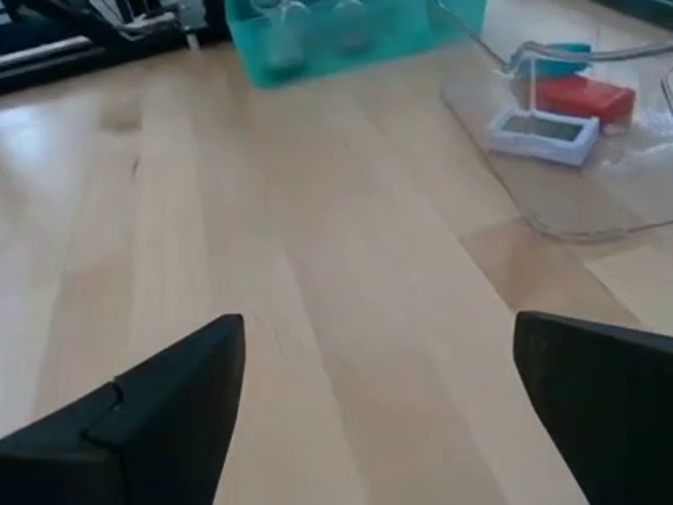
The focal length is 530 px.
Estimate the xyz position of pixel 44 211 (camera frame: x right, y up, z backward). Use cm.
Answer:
(-22.3, 3.1, -40.3)

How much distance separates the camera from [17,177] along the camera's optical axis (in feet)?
1.494

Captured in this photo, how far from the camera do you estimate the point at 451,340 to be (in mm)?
249

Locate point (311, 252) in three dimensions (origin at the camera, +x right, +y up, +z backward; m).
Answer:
(-0.015, 0.000, -0.314)

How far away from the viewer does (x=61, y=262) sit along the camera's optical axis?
34.8 centimetres

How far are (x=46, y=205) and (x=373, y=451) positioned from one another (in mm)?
333

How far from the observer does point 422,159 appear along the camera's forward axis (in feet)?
1.223

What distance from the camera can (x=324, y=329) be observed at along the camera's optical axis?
10.53 inches

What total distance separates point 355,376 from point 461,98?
278 mm

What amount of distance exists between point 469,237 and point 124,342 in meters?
0.198

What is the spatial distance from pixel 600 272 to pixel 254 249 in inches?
7.59

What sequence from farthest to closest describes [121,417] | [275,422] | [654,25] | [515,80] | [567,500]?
[654,25], [515,80], [275,422], [567,500], [121,417]

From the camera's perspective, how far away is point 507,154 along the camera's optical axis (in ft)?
1.176

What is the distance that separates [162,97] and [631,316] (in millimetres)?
473

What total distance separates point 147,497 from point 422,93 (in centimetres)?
42.9

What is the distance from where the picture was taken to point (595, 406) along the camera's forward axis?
0.262ft

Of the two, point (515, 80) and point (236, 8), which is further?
point (236, 8)

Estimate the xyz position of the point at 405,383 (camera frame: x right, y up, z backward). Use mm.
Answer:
(31, -58, -235)

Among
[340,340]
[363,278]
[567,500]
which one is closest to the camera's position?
[567,500]

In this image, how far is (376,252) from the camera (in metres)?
0.304

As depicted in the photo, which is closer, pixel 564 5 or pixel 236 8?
pixel 236 8

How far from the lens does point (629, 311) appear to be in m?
0.245

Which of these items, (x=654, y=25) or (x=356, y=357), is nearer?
(x=356, y=357)
